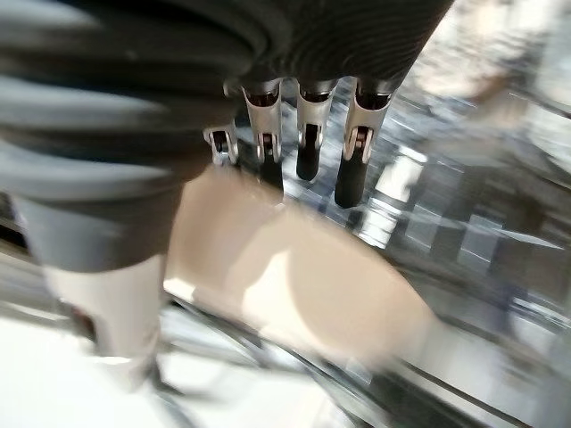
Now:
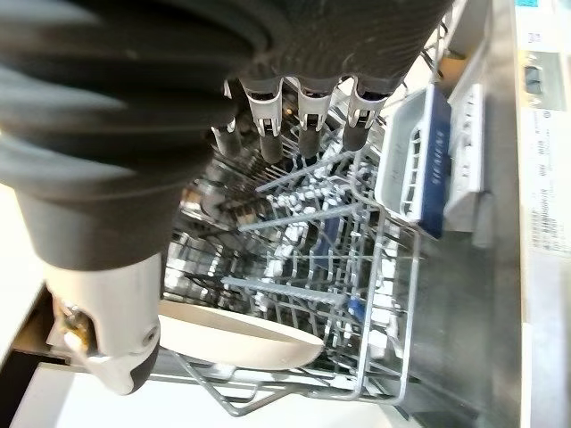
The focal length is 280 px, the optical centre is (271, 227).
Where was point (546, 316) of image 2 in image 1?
out of view
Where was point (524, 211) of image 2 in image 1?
out of view
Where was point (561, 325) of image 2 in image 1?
out of view
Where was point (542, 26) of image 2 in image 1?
out of view
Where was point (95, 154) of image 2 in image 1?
on the gripper
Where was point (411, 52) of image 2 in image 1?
on the gripper
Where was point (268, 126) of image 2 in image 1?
moved
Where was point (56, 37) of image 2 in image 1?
on the gripper
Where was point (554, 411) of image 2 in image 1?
out of view
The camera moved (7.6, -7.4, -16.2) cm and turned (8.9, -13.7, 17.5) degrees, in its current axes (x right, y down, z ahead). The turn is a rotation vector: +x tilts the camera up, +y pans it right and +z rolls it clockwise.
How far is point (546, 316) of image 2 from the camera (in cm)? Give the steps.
In image 1: out of view, so can't triangulate
Depth ≈ 14.4 cm
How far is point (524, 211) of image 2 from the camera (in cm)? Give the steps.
In image 1: out of view, so can't triangulate
Depth ≈ 16.6 cm
